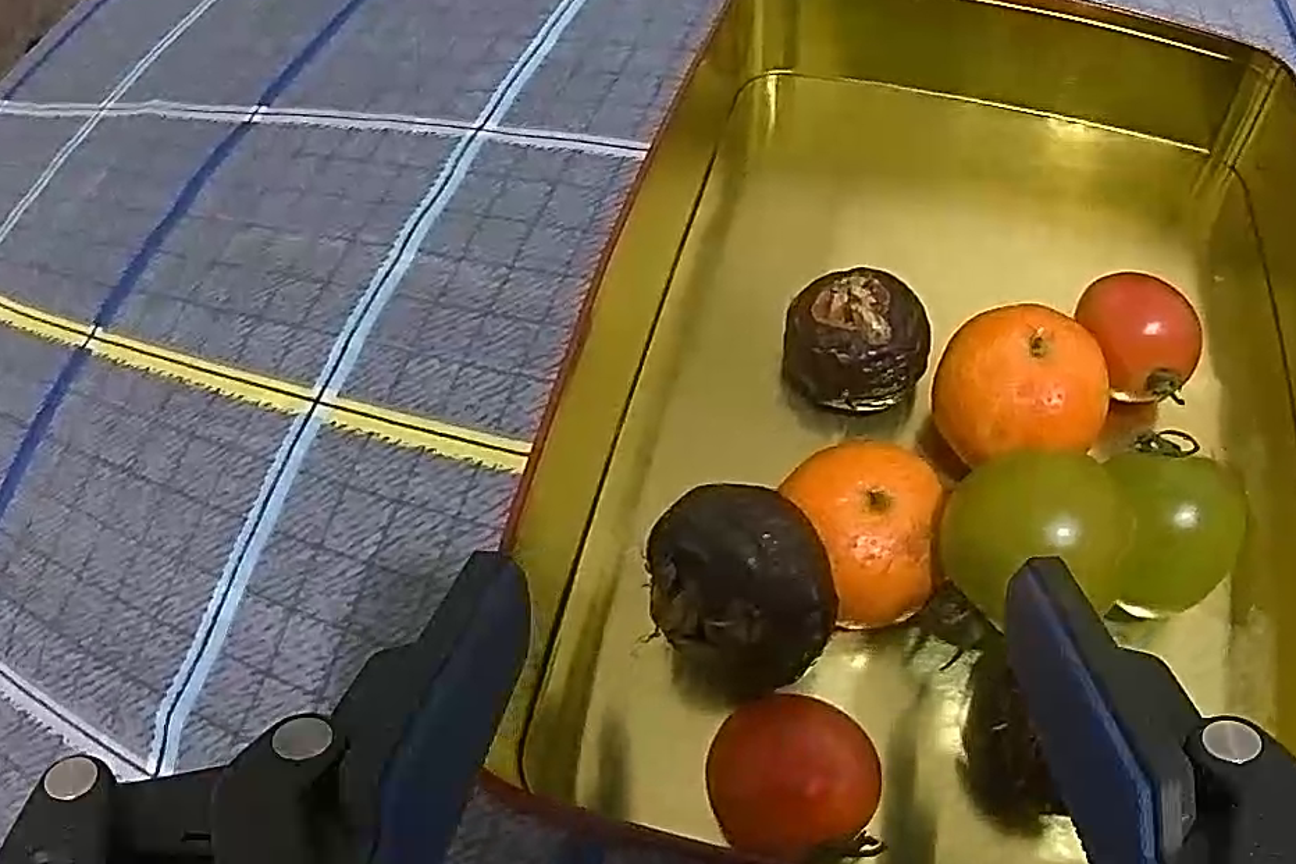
Suppose the robot wants the small orange fruit near (871,502) to leave its view as fast as possible. Should it rotate the camera right or left?
[A] left
[B] right
=> [A] left
To get the green fruit near (1033,502) sliding toward the dark brown wrinkled fruit near (740,565), which side of it do I hit, left or right, camera view?
[A] right
[B] left
=> [A] right
If this photo were printed as a transparency, would the green fruit near (1033,502) appear on the right or left when viewed face-up?
[A] left
[B] right
=> [B] right
